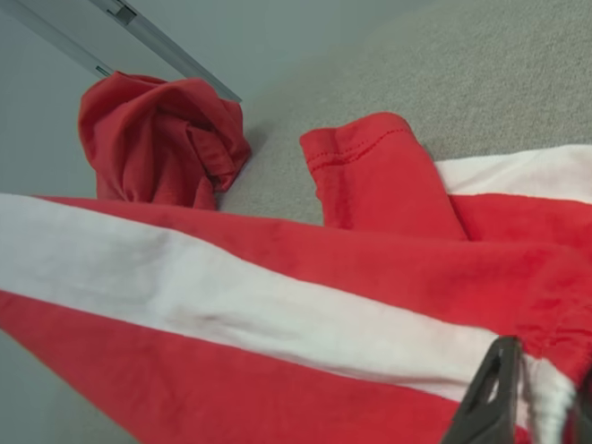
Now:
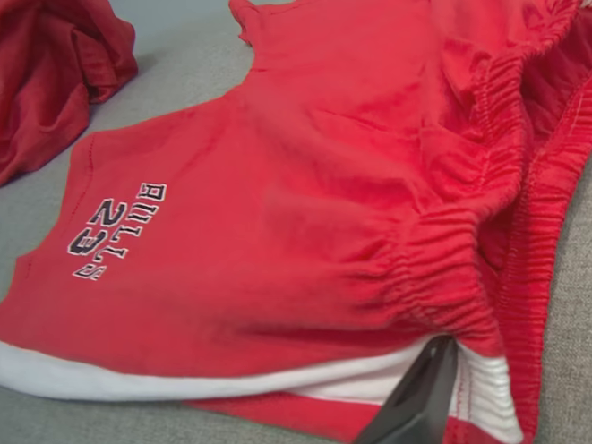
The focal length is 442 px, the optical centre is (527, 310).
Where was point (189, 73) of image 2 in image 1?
[299, 155]
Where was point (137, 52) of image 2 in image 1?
[247, 131]
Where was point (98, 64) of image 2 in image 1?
[215, 154]
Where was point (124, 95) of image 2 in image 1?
[243, 181]
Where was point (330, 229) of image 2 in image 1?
hidden
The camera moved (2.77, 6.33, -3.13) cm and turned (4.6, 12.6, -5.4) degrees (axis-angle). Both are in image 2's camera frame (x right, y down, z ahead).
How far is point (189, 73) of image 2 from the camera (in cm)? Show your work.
In image 1: (299, 155)
Lens distortion: too large to triangulate
Depth by eye ≈ 29.1 cm
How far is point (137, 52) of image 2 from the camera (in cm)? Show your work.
In image 1: (247, 131)
Lens distortion: too large to triangulate
Depth by eye ≈ 36.1 cm
